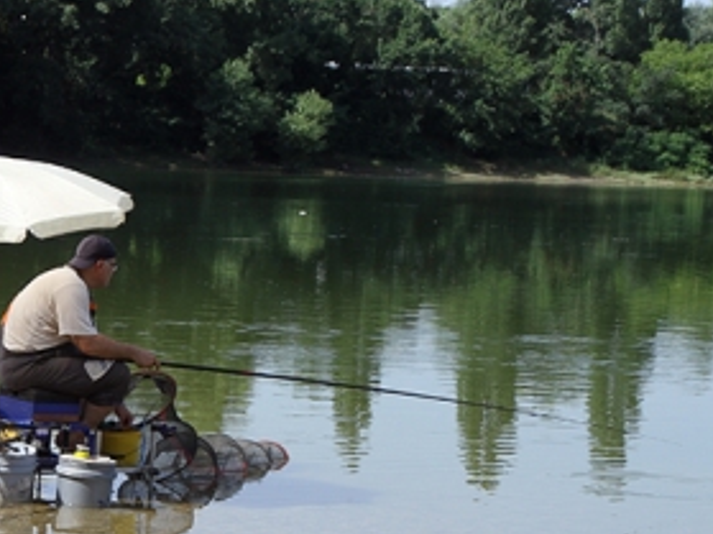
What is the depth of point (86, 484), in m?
11.398
